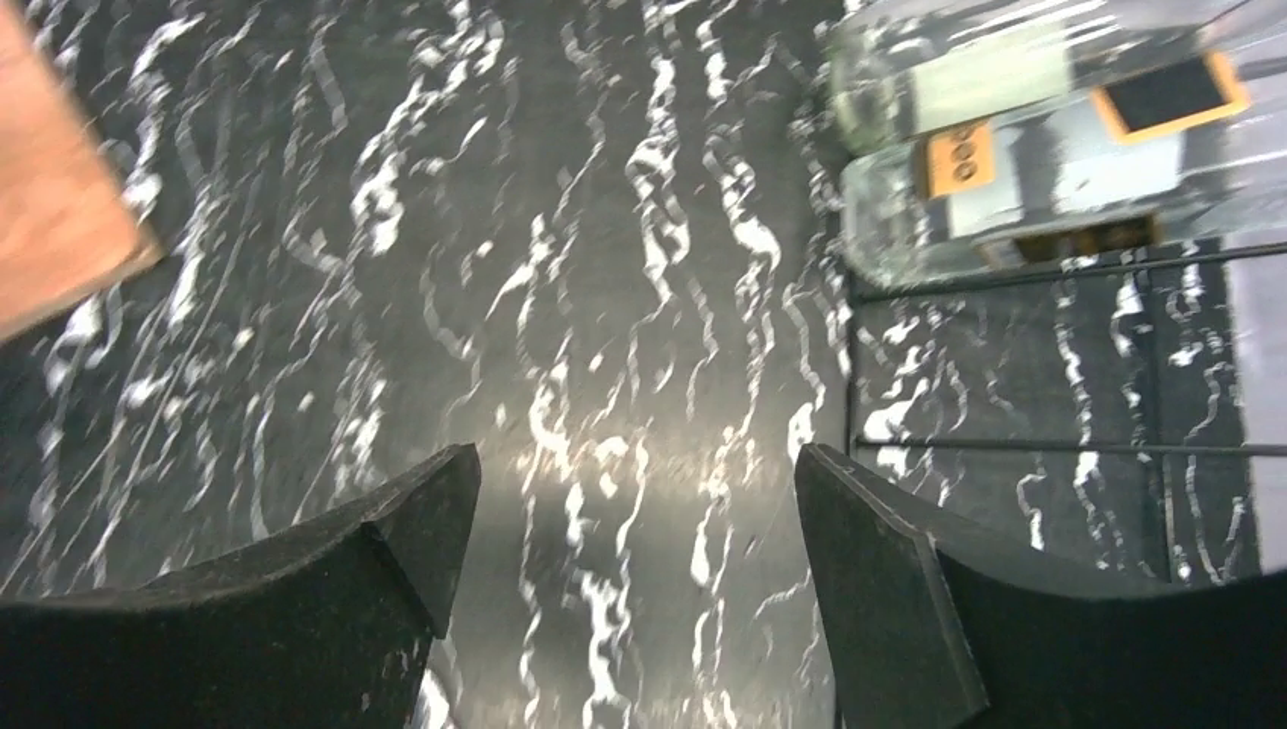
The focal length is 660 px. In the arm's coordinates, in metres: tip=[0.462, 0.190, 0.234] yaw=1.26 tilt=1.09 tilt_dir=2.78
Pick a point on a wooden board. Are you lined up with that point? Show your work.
Wooden board: at (78, 243)
Where the gripper would land if it went straight down: (587, 488)
Error right in the image ≈ -0.265 m
Error up in the image ≈ 0.124 m
Image right, in the arm's axes = (cos(yaw), sin(yaw)) = (cos(1.26), sin(1.26)) = (0.306, 0.952)
Image up, in the arm's axes = (-sin(yaw), cos(yaw)) = (-0.952, 0.306)
Move = error right × image right + error up × image up = -0.265 × (0.306, 0.952) + 0.124 × (-0.952, 0.306) = (-0.199, -0.214) m
New position = tip + move = (0.462, 0.190) + (-0.199, -0.214) = (0.263, -0.024) m
Distance to move = √((-0.199)² + (-0.214)²) = 0.292 m
Lined up (within 0.02 m)? 0.292 ≥ 0.02, so no
